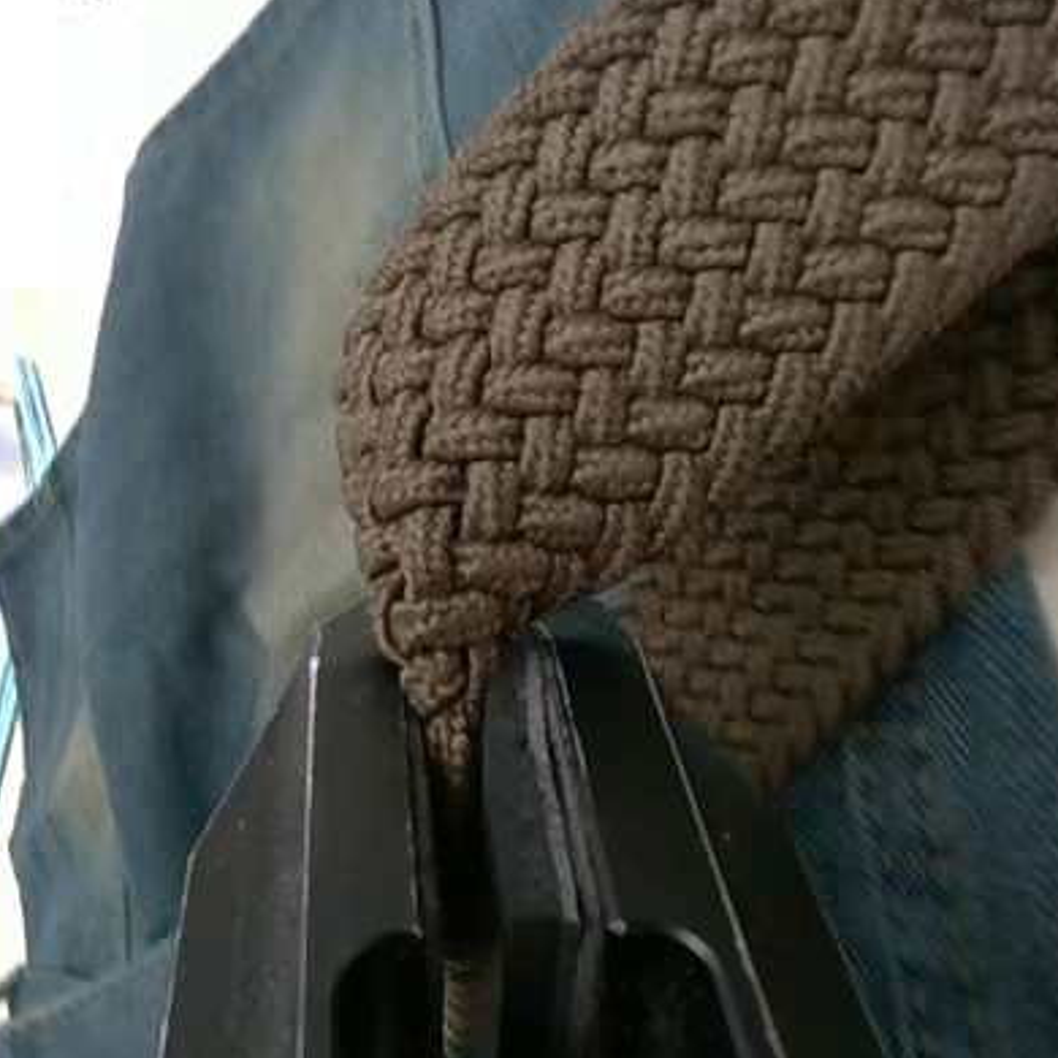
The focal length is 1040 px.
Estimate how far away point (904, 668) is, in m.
0.101
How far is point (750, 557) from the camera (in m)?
0.104
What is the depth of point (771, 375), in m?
0.074
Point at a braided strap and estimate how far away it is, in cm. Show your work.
Position in the image: (763, 177)
Edges: (536, 79), (885, 376)
Span in pixels = √((885 − 536)² + (376 − 79)²) = 458 px
Real span ≈ 3.5 cm
Depth = focal length × real span / span in pixels = 1040 × 3.5 / 458 = 7.9 cm
